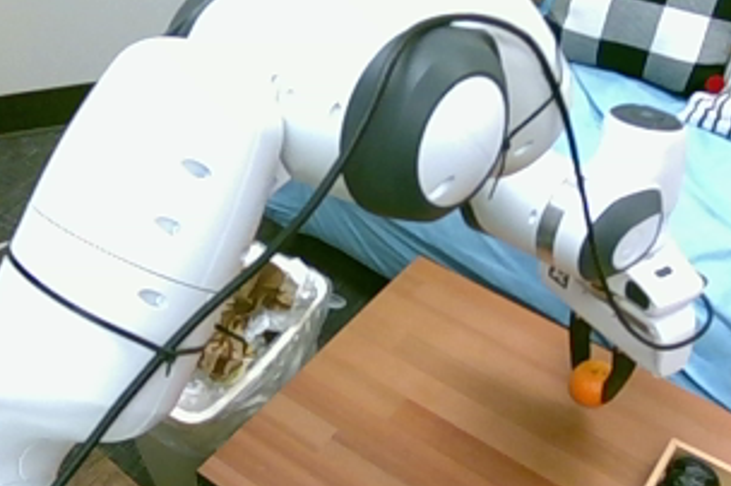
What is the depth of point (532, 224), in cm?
85.4
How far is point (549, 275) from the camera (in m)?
1.07
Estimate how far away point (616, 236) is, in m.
0.82
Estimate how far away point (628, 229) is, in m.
0.82
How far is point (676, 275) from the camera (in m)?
0.92
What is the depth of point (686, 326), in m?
0.93
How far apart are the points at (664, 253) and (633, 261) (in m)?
0.10
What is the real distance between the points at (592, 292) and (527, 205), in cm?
19.7
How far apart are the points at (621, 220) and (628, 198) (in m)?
0.02
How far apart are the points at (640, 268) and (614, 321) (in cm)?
8.6
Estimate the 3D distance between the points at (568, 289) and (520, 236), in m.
0.20
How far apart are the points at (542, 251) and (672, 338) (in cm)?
16.9
